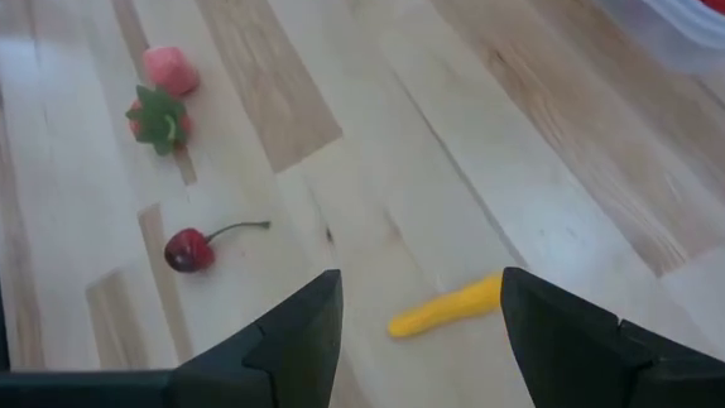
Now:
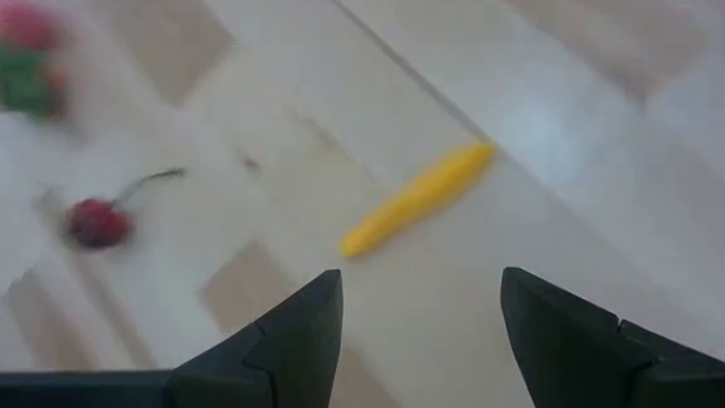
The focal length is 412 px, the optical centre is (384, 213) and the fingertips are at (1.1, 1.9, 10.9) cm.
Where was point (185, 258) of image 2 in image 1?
[253, 298]
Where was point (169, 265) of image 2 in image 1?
[239, 301]
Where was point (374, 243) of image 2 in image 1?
[417, 330]
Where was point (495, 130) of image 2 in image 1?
[530, 253]
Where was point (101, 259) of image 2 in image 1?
[180, 280]
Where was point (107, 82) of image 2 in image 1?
[226, 136]
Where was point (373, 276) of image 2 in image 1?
[408, 357]
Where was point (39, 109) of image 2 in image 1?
[168, 146]
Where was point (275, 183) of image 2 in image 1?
[344, 259]
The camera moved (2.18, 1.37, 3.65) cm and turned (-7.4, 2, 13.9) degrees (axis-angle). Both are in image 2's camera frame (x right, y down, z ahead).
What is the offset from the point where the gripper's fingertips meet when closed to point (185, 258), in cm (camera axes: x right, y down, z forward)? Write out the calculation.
Same point in image 1: (253, 298)
Lens distortion: small
Corrected for the turn = (253, 298) rotated by (7.4, -2, -13.9) degrees = (258, 275)
Disparity in x = 258 - 185 = 73 px
Pixels from centre = 258 - 384 = -126 px
Depth = (focal length · move right - pixels from centre · move ahead) / disparity = (412 · 2.18 - (-126) · 3.65) / 73 = (898.16 - (-459.9)) / 73 = 1358.06 / 73 = 18.6 cm
Right of the camera = (x - centre x) · depth / focal length = (185 - 384) · 18.6 / 412 = -9.0 cm
Down from the camera = (y - centre y) · depth / focal length = (258 - 213) · 18.6 / 412 = 2.0 cm
From the fingertips = (right, down, depth) - fingertips = (-9.0, 2.0, 18.6) - (1.1, 1.9, 10.9) = (-10.1, 0.1, 7.7) cm
Is that point where the fingertips would close? no
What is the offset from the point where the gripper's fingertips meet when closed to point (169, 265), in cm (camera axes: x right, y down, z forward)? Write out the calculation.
Same point in image 1: (239, 301)
Lens distortion: small
Corrected for the turn = (239, 301) rotated by (7.4, -2, -13.9) degrees = (245, 281)
Disparity in x = 245 - 169 = 76 px
Pixels from centre = 245 - 384 = -139 px
Depth = (focal length · move right - pixels from centre · move ahead) / disparity = (412 · 2.18 - (-139) · 3.65) / 76 = (898.16 - (-507.35)) / 76 = 1405.51 / 76 = 18.5 cm
Right of the camera = (x - centre x) · depth / focal length = (169 - 384) · 18.5 / 412 = -9.7 cm
Down from the camera = (y - centre y) · depth / focal length = (265 - 213) · 18.5 / 412 = 2.3 cm
From the fingertips = (right, down, depth) - fingertips = (-9.7, 2.3, 18.5) - (1.1, 1.9, 10.9) = (-10.8, 0.4, 7.6) cm
Is that point where the fingertips would close? no
